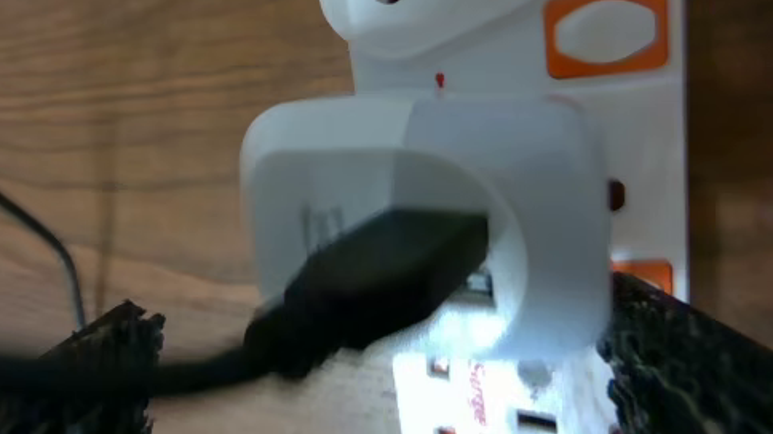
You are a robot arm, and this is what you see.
Query: In this wrist-cam shot, should you move up or down to point straight at the white adapter at <348, 157>?
Result: Up.
Query: How far forward is the white adapter at <348, 157>, measured from the fingertips along where the gripper points? (in mm)
Result: 5 millimetres.
